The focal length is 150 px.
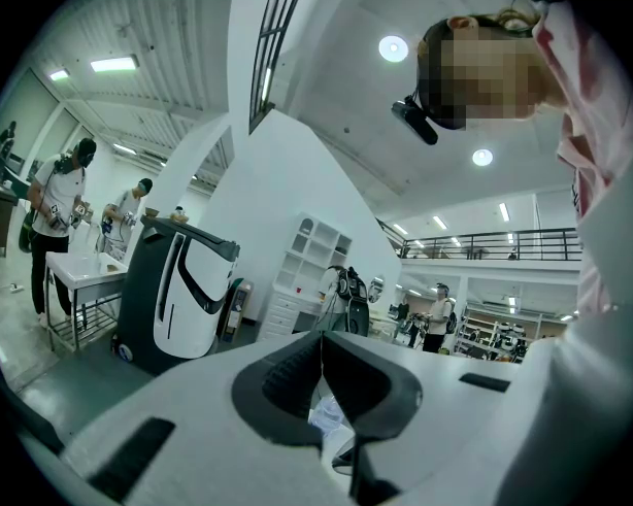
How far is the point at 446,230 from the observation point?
19.117 feet

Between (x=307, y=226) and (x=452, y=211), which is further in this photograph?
(x=452, y=211)

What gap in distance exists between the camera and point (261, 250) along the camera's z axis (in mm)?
2170

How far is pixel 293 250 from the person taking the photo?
2.145 metres

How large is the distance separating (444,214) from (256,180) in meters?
7.087

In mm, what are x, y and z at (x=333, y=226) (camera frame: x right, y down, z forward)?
(288, -457, 2601)

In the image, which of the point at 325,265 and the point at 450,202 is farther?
the point at 450,202

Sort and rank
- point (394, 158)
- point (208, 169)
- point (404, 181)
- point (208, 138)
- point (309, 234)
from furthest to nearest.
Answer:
point (404, 181), point (394, 158), point (208, 169), point (309, 234), point (208, 138)

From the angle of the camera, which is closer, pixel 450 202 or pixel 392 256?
pixel 392 256

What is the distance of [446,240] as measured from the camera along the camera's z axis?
4.907 meters

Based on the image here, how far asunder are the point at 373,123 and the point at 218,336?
631.8cm

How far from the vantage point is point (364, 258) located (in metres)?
2.854

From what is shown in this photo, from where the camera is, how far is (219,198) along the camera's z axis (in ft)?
6.486

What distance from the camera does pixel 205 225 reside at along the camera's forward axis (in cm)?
190.1

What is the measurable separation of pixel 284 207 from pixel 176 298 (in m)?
1.892

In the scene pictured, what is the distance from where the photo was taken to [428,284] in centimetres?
558.6

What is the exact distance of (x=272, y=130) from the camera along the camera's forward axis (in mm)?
2271

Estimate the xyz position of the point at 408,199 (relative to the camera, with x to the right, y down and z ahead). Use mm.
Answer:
(4149, -2435, 6190)

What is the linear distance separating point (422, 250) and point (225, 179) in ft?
21.772

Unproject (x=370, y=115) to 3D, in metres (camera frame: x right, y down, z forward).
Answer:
(1.646, -4.237, 3.715)

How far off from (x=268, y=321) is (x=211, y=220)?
157.6 cm

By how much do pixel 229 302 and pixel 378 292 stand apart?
2.693 m

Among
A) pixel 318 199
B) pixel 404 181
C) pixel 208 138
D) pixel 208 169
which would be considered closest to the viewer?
pixel 208 138
